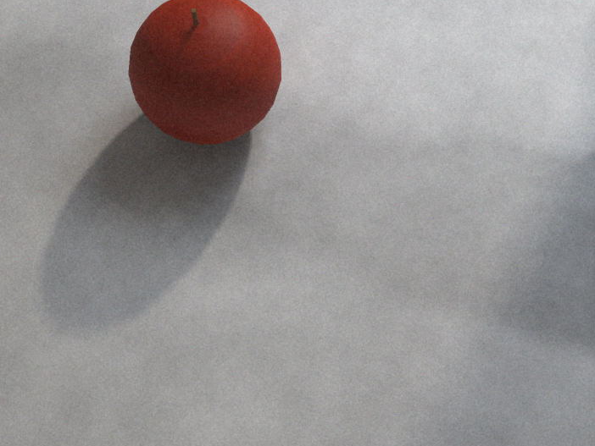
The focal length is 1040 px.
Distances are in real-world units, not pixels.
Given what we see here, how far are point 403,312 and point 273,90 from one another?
0.127 m

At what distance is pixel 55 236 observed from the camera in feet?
1.720

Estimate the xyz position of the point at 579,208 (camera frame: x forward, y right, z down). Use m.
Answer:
(0.518, 0.141, -0.007)

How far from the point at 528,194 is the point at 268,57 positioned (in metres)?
0.147

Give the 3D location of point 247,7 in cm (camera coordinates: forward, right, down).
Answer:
(51.2, -2.5, -10.7)

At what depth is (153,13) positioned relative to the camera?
20.07 inches

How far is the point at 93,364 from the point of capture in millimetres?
491

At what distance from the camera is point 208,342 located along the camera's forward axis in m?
0.494

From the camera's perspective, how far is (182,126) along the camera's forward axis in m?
0.505

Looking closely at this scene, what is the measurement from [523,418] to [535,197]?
11.6cm

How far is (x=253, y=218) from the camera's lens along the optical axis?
1.718 feet

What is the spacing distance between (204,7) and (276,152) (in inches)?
3.38

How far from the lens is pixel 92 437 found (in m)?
0.474

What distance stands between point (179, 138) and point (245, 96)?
44mm

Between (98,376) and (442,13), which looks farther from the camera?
(442,13)

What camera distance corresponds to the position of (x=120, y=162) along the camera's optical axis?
0.543 metres

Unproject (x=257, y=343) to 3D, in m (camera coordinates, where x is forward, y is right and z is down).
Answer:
(0.492, -0.019, 0.057)

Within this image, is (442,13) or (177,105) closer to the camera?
(177,105)

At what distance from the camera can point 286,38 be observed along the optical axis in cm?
57.6
